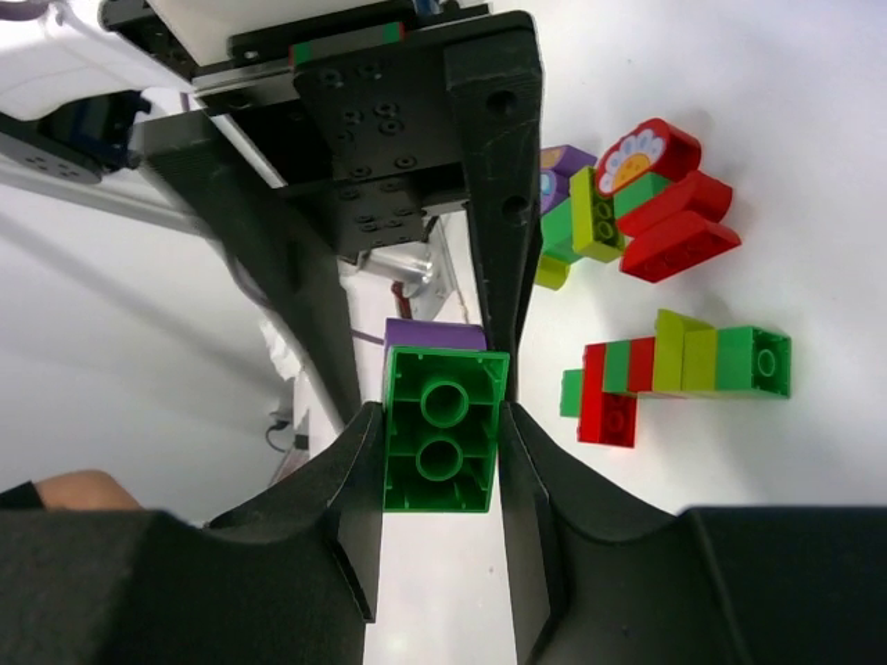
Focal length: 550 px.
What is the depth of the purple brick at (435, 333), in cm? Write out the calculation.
Physical span ~ 3.1 cm
Edge pixels: (385, 336), (482, 332)
Apparent span = sqrt((482 - 385)**2 + (336 - 332)**2) = 97 px
Distance = focal length * physical span / apparent span = 550 * 3.1 / 97 = 17.6 cm
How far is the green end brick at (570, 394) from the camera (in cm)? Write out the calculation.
Physical span ~ 3.0 cm
Edge pixels: (570, 416), (572, 370)
Apparent span = sqrt((572 - 570)**2 + (416 - 370)**2) = 46 px
Distance = focal length * physical span / apparent span = 550 * 3.0 / 46 = 35.9 cm
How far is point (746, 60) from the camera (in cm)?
32.8
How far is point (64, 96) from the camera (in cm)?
32.5
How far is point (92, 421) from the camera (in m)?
1.292
